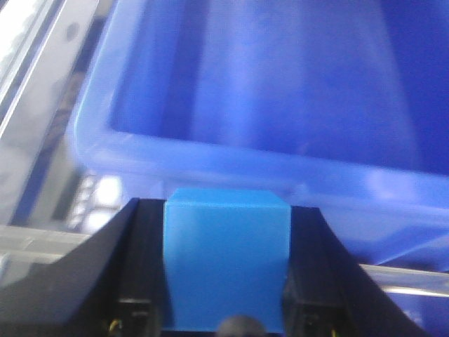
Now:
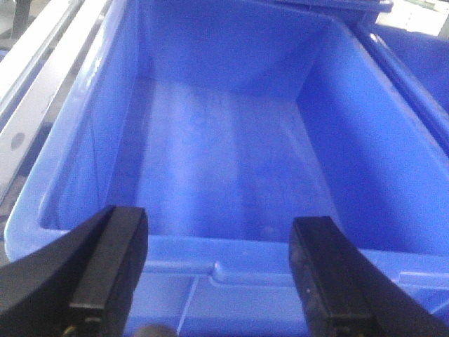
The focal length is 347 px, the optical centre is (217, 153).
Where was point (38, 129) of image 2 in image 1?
[93, 20]
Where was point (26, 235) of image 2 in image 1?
[95, 137]
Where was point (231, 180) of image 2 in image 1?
[295, 87]
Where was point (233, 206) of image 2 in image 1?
[296, 116]
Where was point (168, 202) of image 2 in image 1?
[227, 108]
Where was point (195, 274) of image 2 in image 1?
[271, 191]
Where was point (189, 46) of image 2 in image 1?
out of view
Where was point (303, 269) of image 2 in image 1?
on the gripper
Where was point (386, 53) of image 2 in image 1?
out of view
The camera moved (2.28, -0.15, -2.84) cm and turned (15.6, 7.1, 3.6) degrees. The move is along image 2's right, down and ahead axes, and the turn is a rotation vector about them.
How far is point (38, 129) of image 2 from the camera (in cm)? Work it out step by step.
Match in image 1: (93, 20)
Lens distortion: small
Without the rotation = (93, 20) rotated by (-15.6, -7.1, -3.6) degrees = (46, 125)
Parallax in x = 46 - 38 = 8 px, too small to triangulate
Estimated depth: about 48.8 cm
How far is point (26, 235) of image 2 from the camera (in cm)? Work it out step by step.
Match in image 1: (95, 137)
Lens distortion: small
Without the rotation = (95, 137) rotated by (-15.6, -7.1, -3.6) degrees = (42, 245)
Parallax in x = 42 - 26 = 16 px
Pixels from centre = 42 - 217 = -175 px
Depth = (focal length * move right - pixels from centre * move ahead) / parallax = (347 * 2.28 - (-175) * (-2.84)) / 16 = (791.16 - 497) / 16 = 294.16 / 16 = 18.4 cm
